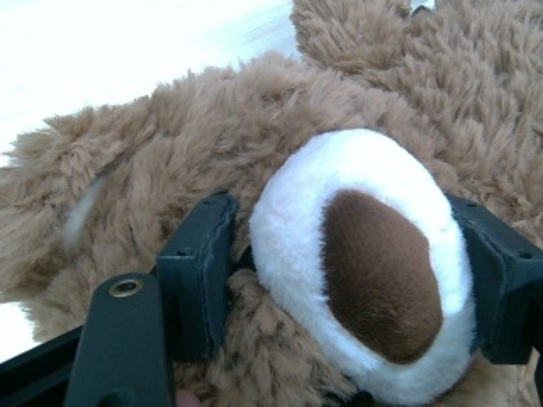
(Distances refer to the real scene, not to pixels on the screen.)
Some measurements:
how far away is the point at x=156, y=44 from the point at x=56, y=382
Around 19.9 cm.

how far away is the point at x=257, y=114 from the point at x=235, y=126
Around 0.8 cm.

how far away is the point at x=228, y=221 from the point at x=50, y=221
Around 4.8 cm.

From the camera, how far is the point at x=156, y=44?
Around 21.9 cm.

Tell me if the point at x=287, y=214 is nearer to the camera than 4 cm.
No.

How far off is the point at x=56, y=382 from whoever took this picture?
Around 6.5 cm.

